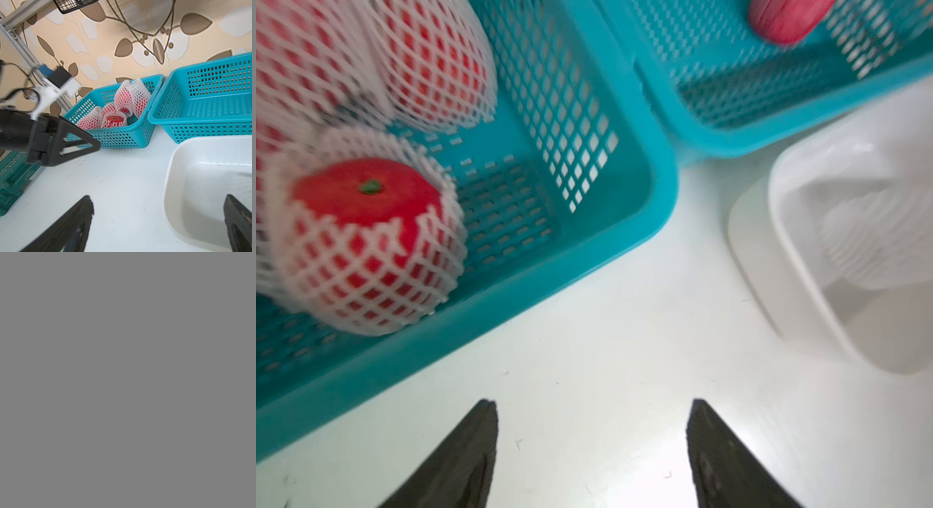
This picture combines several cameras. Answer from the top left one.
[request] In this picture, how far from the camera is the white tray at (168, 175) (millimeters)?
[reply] 231 mm.
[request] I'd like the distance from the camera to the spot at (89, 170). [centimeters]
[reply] 44.0 cm.
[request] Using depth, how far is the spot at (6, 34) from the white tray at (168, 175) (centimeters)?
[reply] 84.6 cm.
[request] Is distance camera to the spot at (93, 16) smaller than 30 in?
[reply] Yes.
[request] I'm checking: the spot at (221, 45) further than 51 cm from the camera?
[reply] No.
